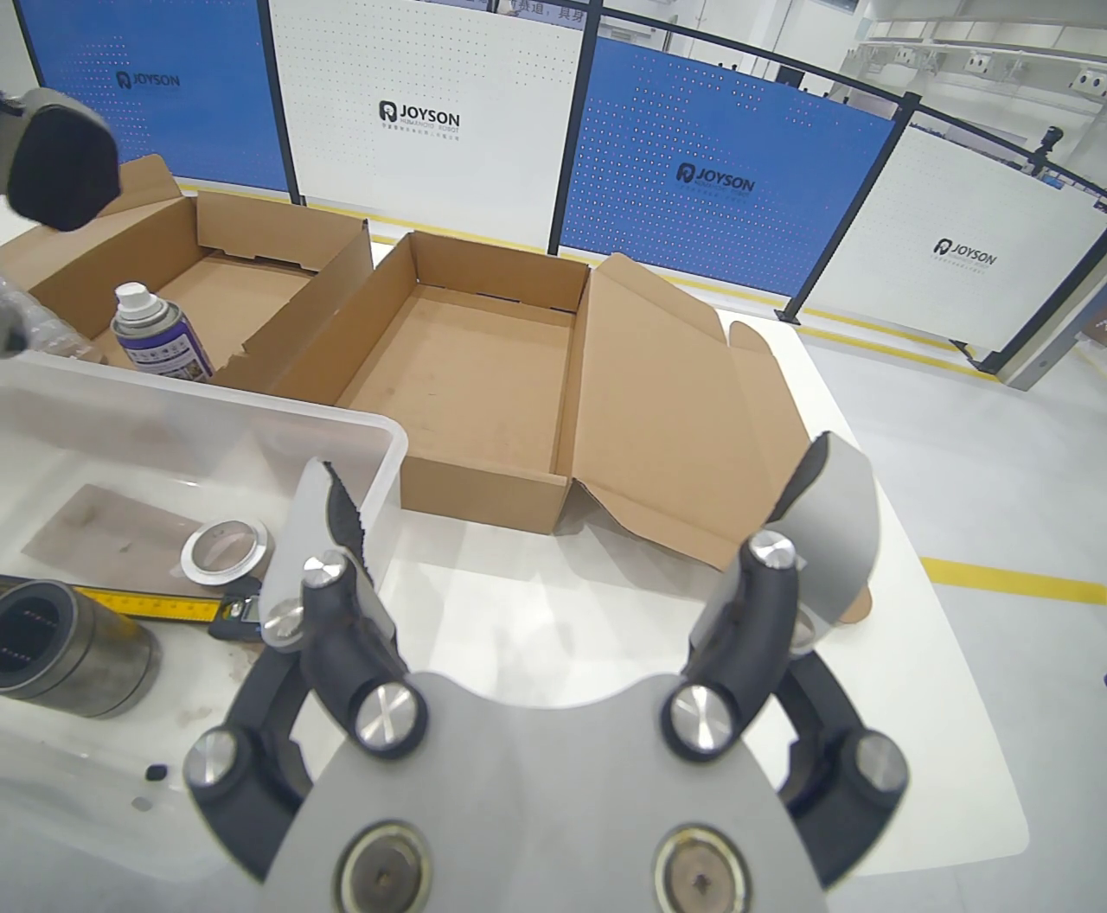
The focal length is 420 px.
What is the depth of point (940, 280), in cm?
220.4
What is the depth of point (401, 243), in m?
0.447
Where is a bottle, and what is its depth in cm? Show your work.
Pixel: (156, 334)
Edges: (127, 354), (186, 319)
Apparent size = √((186 - 127)² + (354 - 319)²) = 69 px
True size ≈ 4.4 cm
Distance = focal length · true size / apparent size = 420 · 4.4 / 69 = 26.8 cm
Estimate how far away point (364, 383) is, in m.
0.383
